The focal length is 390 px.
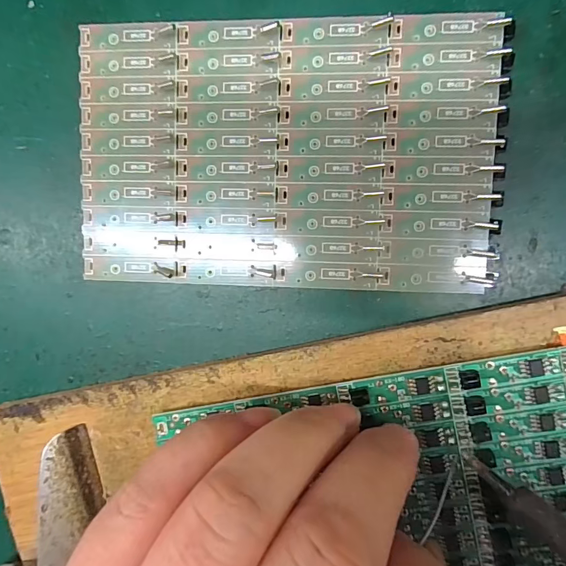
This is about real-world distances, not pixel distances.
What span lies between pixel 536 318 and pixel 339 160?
0.075 m

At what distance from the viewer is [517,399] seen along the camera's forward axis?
11.2 cm

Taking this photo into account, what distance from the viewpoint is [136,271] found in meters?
0.128

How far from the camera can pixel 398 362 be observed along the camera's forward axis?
120 millimetres

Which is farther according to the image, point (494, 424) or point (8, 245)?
point (8, 245)

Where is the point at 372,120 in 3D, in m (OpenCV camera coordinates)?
(0.027, -0.048, 0.116)

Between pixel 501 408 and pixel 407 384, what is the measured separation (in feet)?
0.091

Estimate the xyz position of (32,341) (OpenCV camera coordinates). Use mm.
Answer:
(-88, 20, 138)

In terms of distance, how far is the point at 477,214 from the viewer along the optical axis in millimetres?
115

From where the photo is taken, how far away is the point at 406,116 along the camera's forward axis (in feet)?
0.377

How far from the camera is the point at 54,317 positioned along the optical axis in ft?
0.447

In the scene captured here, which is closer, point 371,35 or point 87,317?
point 371,35

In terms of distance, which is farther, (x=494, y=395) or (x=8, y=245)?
(x=8, y=245)

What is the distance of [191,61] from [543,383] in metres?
0.141

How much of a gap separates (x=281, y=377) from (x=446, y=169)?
80 mm

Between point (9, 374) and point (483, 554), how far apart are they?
0.543ft

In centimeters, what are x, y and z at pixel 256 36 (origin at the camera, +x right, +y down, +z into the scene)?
(-0.8, -7.5, 11.8)

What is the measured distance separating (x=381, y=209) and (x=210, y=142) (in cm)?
5.6

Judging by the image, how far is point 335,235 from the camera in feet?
0.392

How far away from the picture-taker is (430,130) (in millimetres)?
114

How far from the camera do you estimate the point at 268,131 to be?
119mm
